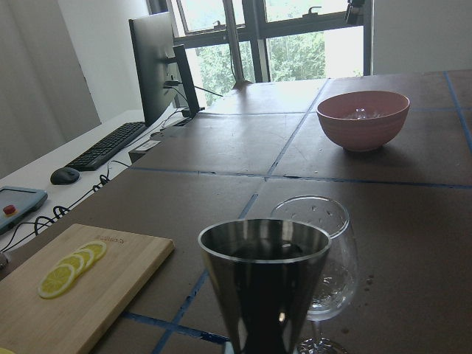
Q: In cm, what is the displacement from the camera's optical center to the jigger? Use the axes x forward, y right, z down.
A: 15.0, 1.0, 4.4
